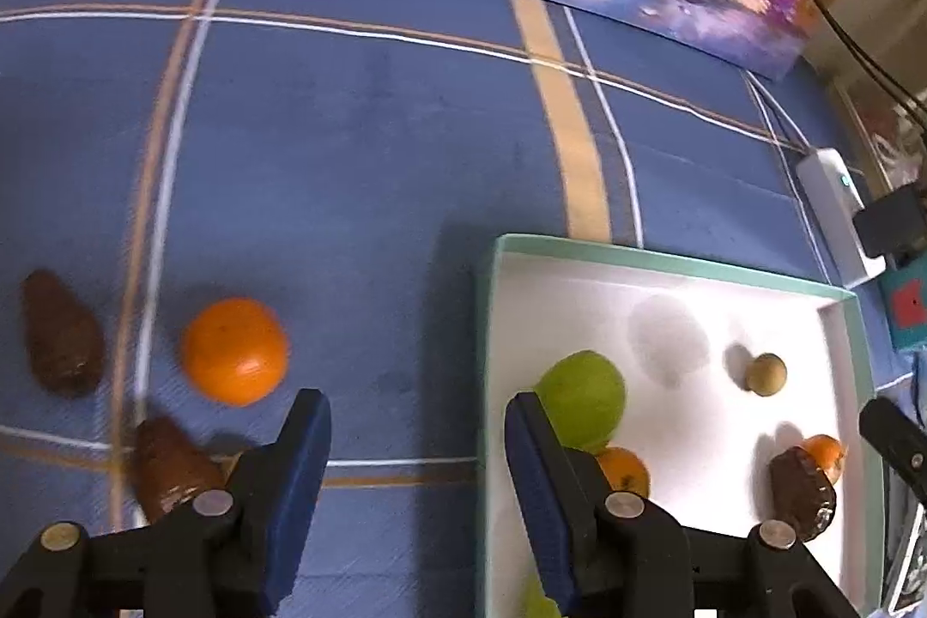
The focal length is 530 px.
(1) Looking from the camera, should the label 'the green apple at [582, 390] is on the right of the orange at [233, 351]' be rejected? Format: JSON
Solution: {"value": "no"}
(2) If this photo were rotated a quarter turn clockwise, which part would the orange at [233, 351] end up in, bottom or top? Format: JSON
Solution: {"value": "top"}
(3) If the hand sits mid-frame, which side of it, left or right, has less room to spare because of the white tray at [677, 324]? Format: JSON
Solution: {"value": "right"}
